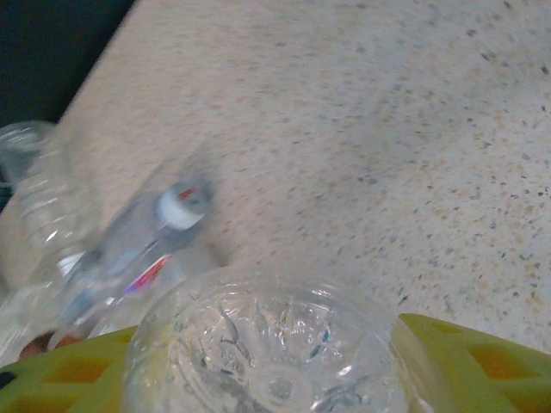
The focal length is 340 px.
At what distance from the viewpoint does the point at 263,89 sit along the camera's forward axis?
242mm

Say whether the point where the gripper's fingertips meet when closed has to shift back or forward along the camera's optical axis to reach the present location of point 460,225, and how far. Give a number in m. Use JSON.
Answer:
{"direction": "forward", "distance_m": 0.081}

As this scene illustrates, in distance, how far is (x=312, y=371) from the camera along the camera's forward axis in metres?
0.074

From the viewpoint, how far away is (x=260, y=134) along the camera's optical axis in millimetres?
244

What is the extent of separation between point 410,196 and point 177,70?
224 millimetres

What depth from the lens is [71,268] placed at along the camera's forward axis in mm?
330

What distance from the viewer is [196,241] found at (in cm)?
25.9

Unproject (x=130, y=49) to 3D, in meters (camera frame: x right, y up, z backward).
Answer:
(-0.145, 0.159, -0.331)

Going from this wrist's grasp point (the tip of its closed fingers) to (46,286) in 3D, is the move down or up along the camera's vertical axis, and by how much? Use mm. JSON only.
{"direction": "down", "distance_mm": 52}

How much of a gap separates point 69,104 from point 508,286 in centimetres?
47.7

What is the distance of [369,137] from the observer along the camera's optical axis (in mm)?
200

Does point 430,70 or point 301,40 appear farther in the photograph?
point 301,40

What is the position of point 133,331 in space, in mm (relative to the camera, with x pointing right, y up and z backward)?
(-34, -29, -80)

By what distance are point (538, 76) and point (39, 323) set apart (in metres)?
0.468

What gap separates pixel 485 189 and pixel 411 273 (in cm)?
5.8

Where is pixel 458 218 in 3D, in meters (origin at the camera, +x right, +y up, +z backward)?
(0.094, -0.004, -0.174)

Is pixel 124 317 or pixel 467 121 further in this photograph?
pixel 124 317

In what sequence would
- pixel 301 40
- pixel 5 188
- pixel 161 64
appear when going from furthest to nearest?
pixel 5 188 → pixel 161 64 → pixel 301 40

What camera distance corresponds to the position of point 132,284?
0.857ft

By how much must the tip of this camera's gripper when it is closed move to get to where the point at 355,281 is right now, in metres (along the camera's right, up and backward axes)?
(0.046, -0.009, -0.112)

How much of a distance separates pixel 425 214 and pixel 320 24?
0.139 m

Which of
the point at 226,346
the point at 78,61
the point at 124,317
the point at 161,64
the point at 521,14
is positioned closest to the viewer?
the point at 226,346

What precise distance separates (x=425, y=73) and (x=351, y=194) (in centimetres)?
7.8

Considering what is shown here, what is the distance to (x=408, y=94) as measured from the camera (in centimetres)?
18.8

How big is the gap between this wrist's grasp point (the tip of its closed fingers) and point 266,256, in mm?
148

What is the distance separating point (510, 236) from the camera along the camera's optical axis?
0.162 metres
